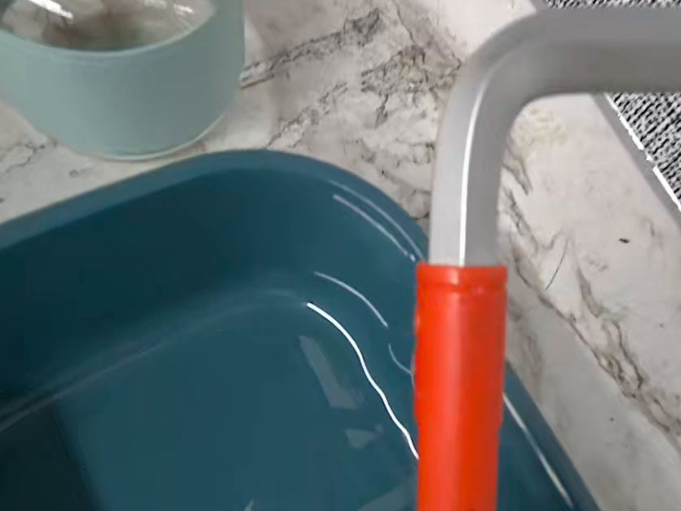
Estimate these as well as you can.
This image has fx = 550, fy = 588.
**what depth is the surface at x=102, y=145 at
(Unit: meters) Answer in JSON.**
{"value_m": 0.213}

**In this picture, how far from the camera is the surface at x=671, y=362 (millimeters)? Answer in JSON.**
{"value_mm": 223}

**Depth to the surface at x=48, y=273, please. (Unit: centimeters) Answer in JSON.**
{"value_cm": 15.7}

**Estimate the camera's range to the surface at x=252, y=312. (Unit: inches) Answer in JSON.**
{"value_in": 8.1}

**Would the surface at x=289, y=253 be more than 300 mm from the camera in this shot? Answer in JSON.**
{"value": false}

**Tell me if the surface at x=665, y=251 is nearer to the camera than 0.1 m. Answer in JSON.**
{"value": false}

